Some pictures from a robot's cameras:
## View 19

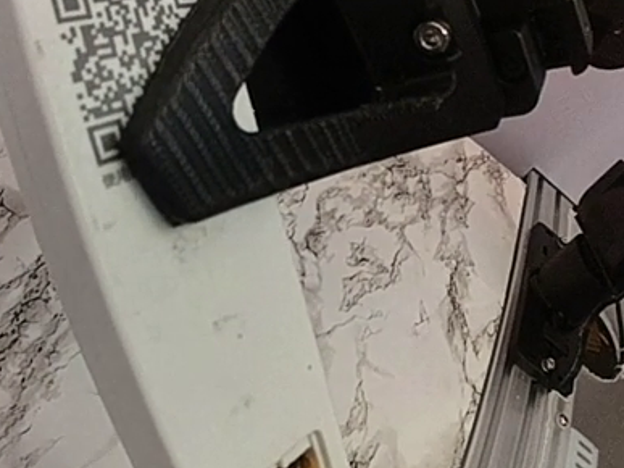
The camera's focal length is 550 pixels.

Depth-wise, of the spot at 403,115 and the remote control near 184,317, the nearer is the remote control near 184,317.
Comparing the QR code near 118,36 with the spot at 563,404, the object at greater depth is the spot at 563,404.
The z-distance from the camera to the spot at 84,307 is 7cm.
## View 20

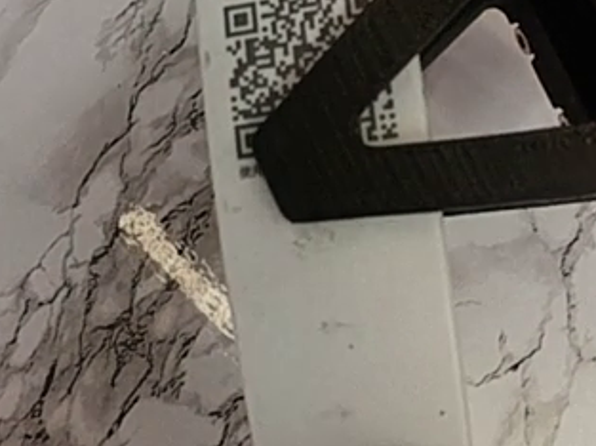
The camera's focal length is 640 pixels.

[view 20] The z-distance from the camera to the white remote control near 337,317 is 10cm.
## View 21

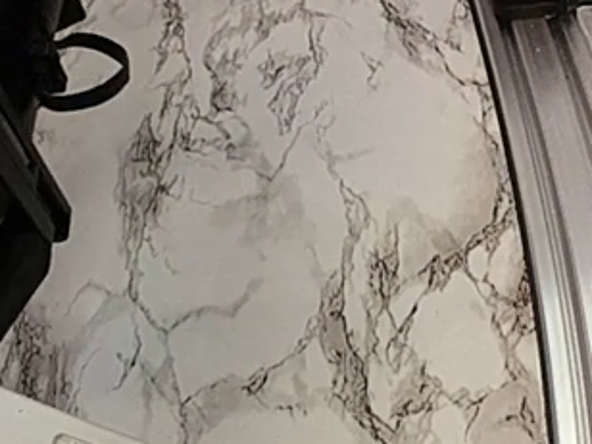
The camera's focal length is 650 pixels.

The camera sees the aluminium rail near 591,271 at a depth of 27cm.
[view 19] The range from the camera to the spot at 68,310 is 7cm.
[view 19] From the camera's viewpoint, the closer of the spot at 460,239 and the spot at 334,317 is the spot at 334,317.
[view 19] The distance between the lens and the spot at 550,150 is 61cm.
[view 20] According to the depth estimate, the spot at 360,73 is 9cm from the camera.
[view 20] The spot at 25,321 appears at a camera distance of 21cm.
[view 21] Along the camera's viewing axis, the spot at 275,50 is 41cm out.
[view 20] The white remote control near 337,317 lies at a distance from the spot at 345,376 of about 1cm.
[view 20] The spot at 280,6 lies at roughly 10cm from the camera.
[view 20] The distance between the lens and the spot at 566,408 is 19cm.
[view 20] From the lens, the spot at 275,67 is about 10cm away.
